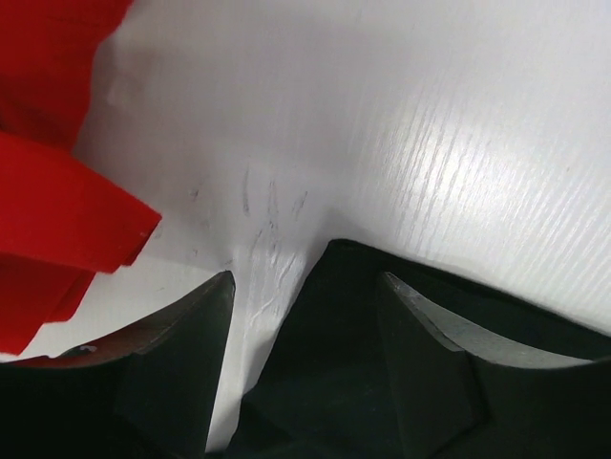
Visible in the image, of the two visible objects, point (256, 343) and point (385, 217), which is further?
point (256, 343)

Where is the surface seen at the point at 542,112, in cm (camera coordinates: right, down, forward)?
(8.0, -4.2, 12.7)

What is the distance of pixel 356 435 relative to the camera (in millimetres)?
192

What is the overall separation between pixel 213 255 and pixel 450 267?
0.097 meters

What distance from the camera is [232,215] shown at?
0.146 metres

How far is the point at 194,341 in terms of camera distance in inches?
3.65

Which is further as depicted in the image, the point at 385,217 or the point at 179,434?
the point at 385,217

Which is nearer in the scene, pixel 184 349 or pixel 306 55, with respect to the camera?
pixel 184 349

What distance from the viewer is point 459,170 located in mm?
136

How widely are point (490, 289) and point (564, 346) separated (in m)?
0.047

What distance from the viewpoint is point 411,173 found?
13.7 centimetres

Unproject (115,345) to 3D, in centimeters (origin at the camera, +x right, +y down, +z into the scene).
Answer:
(-4.0, 2.3, 7.7)

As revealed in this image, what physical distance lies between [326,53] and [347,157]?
3.5 centimetres

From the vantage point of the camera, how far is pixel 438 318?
0.094 m

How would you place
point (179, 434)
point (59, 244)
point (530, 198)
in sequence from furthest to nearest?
point (530, 198) → point (59, 244) → point (179, 434)

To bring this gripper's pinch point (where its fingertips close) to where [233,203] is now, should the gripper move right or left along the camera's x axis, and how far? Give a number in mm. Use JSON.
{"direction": "left", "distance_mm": 27}

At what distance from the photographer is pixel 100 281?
0.161 metres

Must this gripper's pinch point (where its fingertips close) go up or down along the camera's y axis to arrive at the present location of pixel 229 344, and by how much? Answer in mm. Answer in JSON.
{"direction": "down", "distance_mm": 33}

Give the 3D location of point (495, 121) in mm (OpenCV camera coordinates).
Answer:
(65, -39, 128)

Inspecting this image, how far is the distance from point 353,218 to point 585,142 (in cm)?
8.5

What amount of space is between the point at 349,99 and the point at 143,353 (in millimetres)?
100

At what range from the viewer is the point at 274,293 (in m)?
0.161

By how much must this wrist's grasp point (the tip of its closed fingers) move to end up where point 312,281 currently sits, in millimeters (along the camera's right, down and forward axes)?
(4, 2, 6)

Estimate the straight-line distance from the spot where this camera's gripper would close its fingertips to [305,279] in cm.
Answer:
0.7

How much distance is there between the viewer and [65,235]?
0.112 m

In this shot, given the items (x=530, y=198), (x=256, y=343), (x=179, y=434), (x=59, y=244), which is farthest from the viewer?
(x=256, y=343)

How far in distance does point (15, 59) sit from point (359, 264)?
12.3cm
